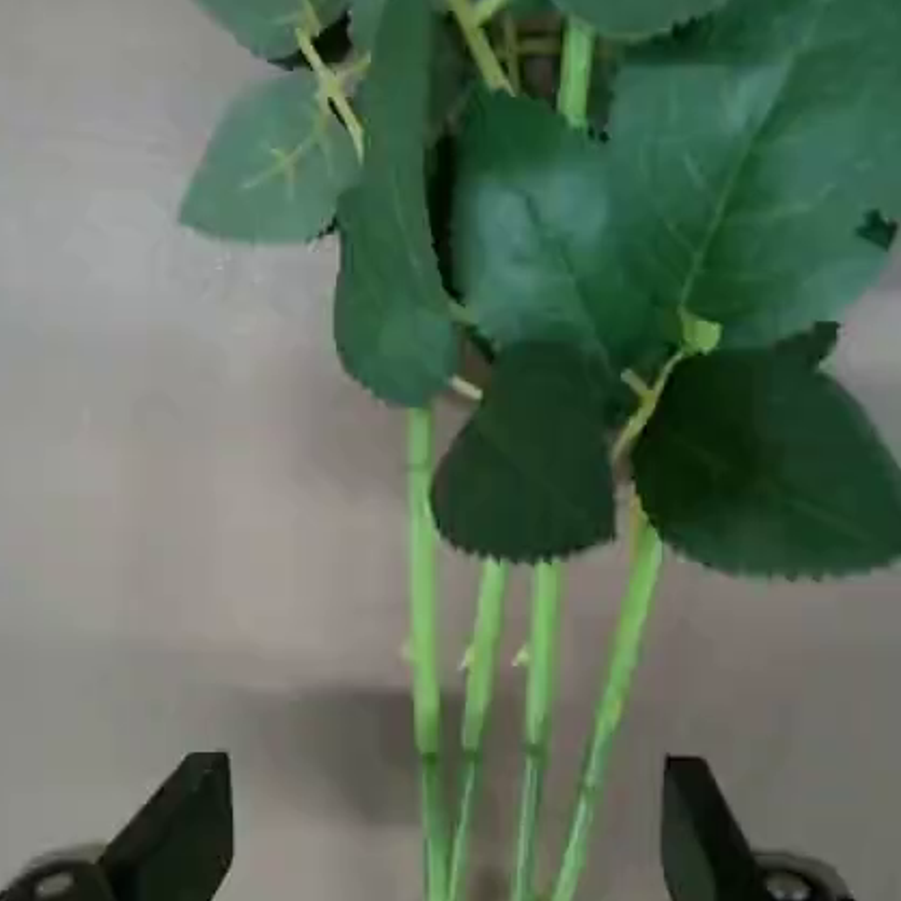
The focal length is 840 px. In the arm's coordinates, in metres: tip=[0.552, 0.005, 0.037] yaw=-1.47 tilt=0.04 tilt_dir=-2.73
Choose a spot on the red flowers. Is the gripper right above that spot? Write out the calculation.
Red flowers: pixel (535, 690)
Where the gripper would land: (459, 701)
Gap right in the image ≈ 0.017 m
Gap up in the image ≈ 0.003 m
Image right, in the arm's axes = (cos(yaw), sin(yaw)) = (cos(-1.47), sin(-1.47)) = (0.101, -0.995)
Image up, in the arm's axes = (-sin(yaw), cos(yaw)) = (0.995, 0.101)
Move = gap right · image right + gap up · image up = 0.017 · (0.101, -0.995) + 0.003 · (0.995, 0.101) = (0.005, -0.017) m
Goal = tip + move = (0.552, 0.005) + (0.005, -0.017) = (0.557, -0.012) m
Length of the move = √(0.005² + (-0.017)²) = 0.018 m
Lined up (within 0.02 m)? 0.018 < 0.02, so yes
